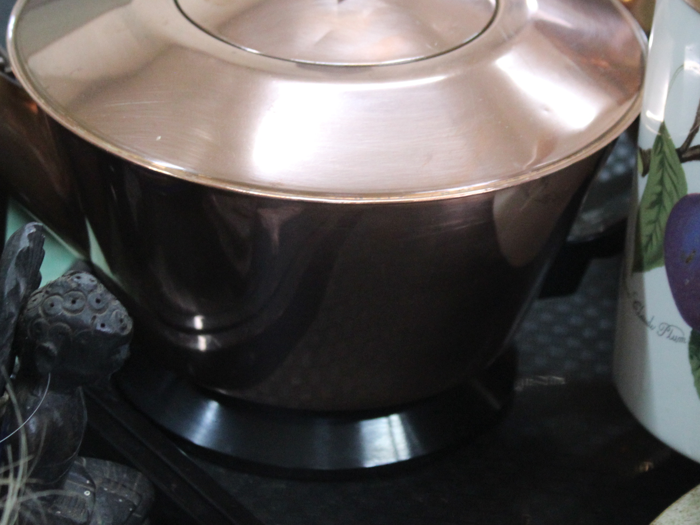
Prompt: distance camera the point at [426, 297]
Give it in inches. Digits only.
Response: 20.4

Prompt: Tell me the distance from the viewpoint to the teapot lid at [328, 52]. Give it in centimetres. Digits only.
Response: 51.3

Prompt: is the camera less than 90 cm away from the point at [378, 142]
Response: Yes

